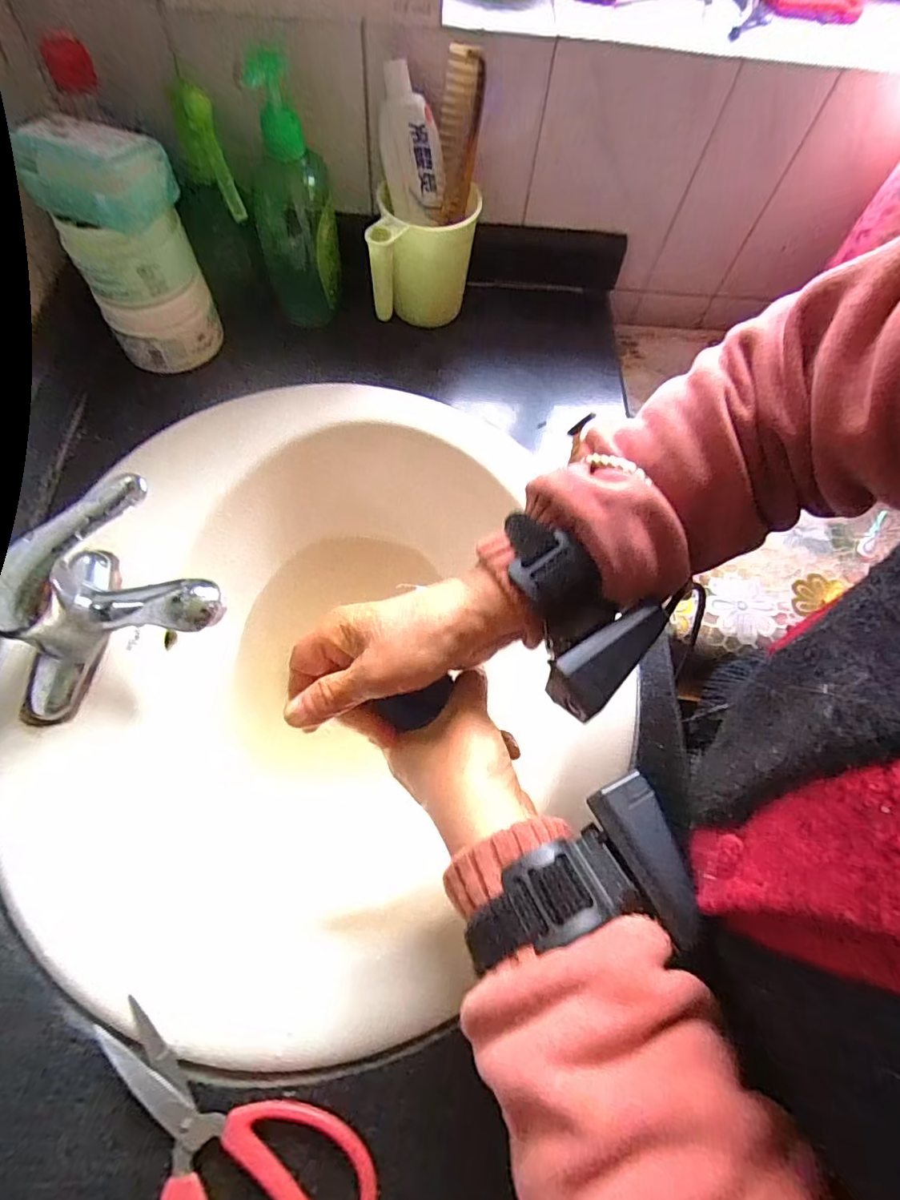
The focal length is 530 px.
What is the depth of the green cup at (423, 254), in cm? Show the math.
Opposite edges: (381, 186), (382, 322)
Real size: about 12.3 cm
Size in pixels = sqrt((382 - 381)^2 + (322 - 186)^2) = 136 px
Depth = focal length * real size / size in pixels = 530 * 12.3 / 136 = 47.9 cm
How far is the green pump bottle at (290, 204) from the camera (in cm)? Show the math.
Opposite edges: (264, 46), (317, 328)
Real size: about 24.1 cm
Size in pixels = sqrt((317 - 264)^2 + (328 - 46)^2) = 287 px
Depth = focal length * real size / size in pixels = 530 * 24.1 / 287 = 44.5 cm
